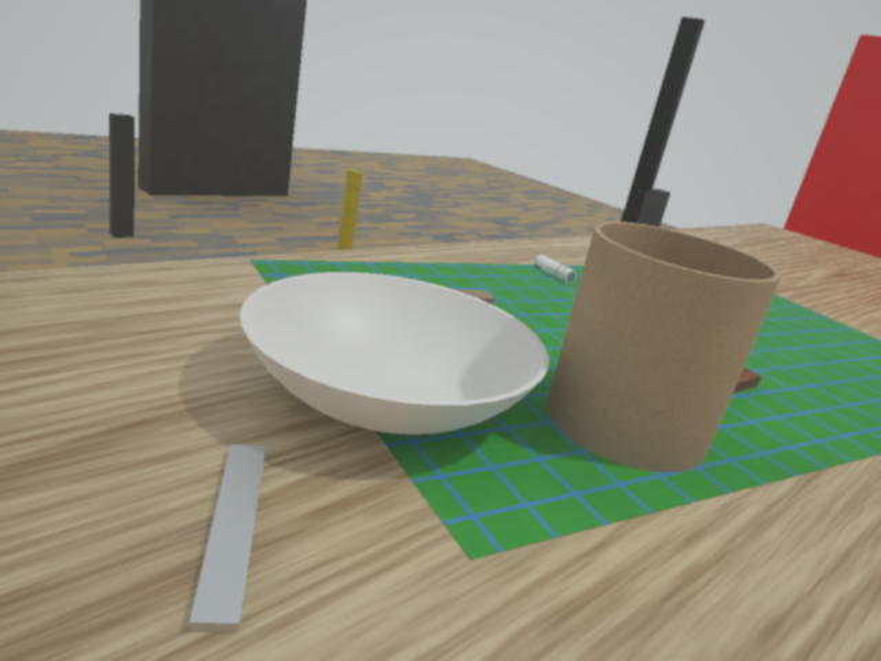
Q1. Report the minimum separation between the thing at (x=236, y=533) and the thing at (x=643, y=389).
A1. Roughly 17.1 centimeters

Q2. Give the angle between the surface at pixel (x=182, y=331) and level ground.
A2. Roughly 0°

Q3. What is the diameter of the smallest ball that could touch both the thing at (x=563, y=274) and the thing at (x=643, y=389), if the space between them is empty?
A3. Roughly 22.9 centimeters

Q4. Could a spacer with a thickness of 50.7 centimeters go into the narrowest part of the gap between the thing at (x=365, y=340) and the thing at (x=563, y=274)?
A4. No

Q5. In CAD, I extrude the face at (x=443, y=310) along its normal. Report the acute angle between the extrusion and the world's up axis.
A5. Roughly 56°

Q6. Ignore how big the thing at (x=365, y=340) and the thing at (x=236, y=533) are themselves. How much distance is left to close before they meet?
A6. Roughly 2.8 centimeters

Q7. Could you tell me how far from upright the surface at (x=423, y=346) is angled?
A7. Roughly 55°

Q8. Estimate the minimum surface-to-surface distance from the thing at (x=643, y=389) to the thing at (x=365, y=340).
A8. Roughly 1.3 centimeters

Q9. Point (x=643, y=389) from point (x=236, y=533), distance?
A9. Roughly 21.3 centimeters

